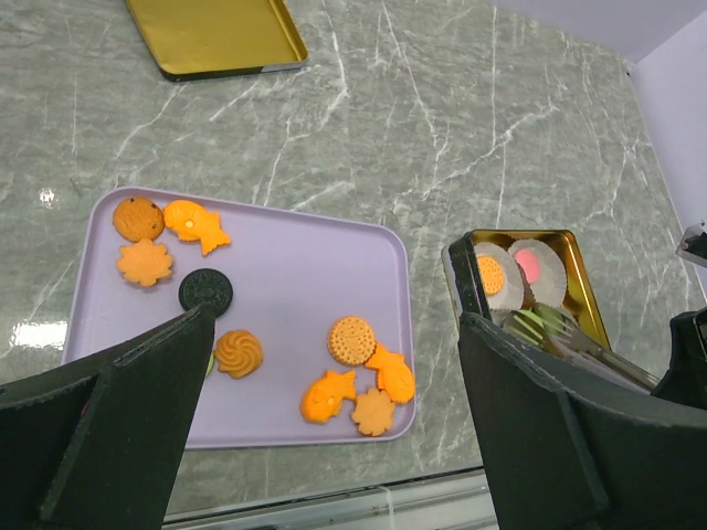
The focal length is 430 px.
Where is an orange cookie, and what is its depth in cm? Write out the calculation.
Location: (138, 220)
Opposite edges: (113, 219), (162, 219)
Size in the image = 162 - 113 = 49 px
Real size ≈ 4.0 cm
Distance from the camera = focal length · real size / size in the image = 430 · 4.0 / 49 = 35.1 cm
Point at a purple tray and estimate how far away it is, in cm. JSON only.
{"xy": [303, 271], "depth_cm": 43.5}
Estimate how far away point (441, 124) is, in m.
0.588
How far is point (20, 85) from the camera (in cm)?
38.5
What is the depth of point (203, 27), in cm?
48.2
